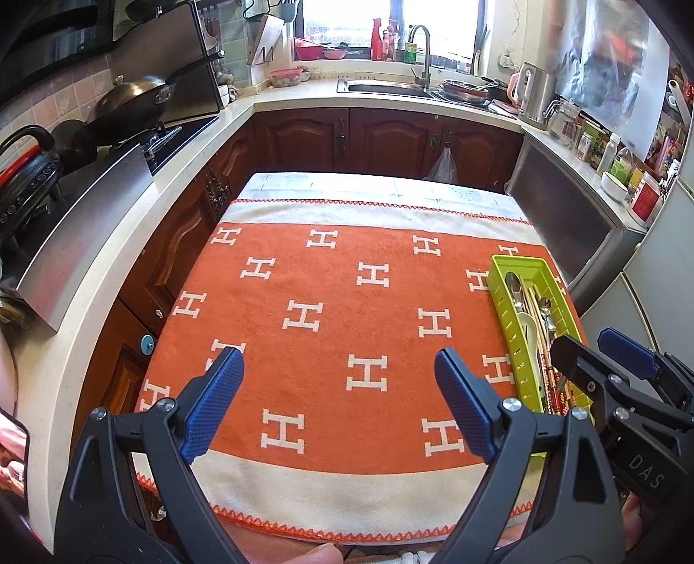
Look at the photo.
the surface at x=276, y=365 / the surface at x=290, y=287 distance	11.8 cm
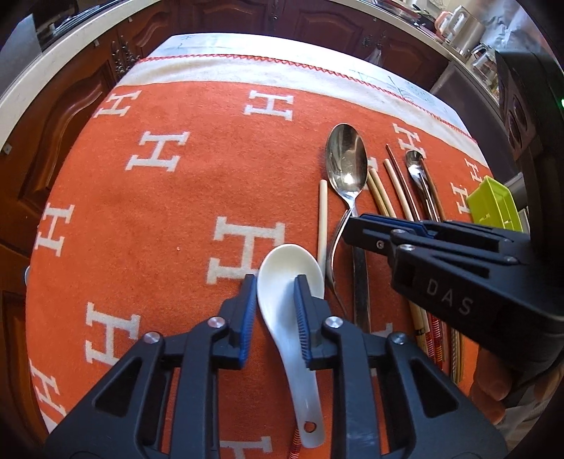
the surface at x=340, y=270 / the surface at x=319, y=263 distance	1.7 cm
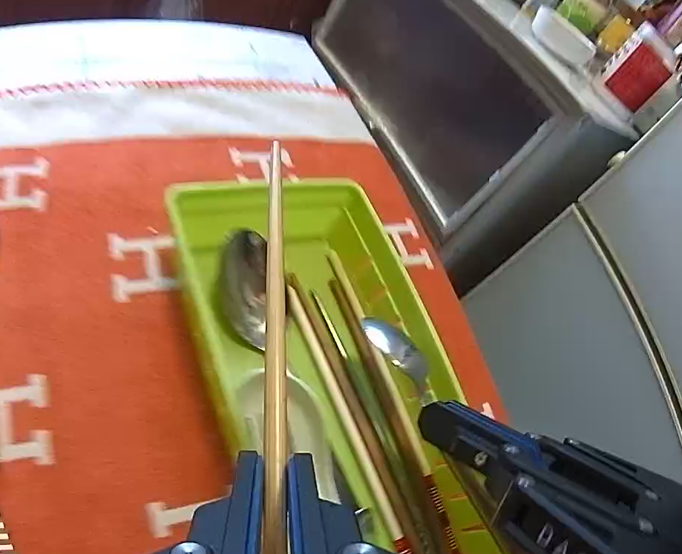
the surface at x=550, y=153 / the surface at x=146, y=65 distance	55.0 cm
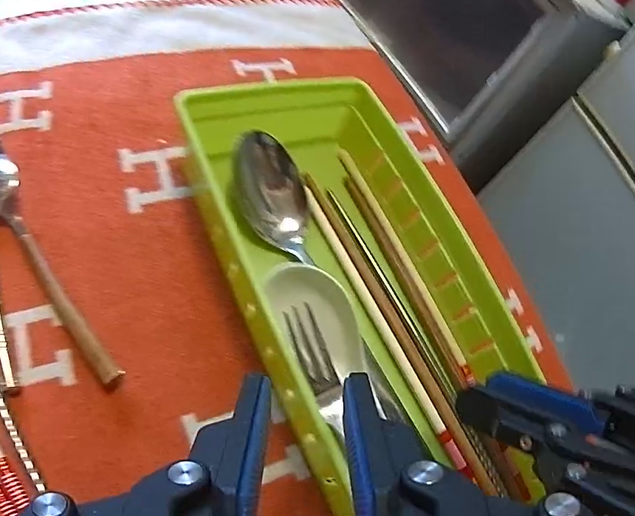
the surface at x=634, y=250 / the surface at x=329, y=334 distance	57.8 cm
